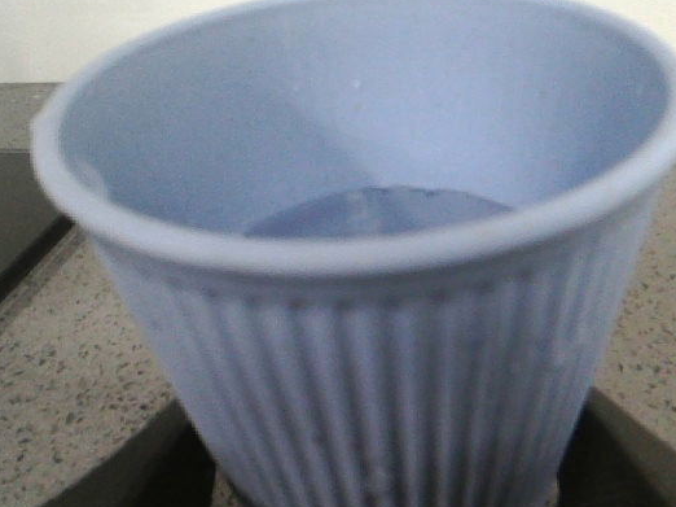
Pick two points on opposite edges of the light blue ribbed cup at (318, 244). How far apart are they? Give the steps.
Actual span ≈ 7.4 cm
Edge pixels: (34, 132), (598, 355)
Span in pixels = √((598 − 34)² + (355 − 132)²) = 606 px
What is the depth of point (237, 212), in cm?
12.0
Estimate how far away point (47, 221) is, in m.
0.255
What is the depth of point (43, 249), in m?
0.247
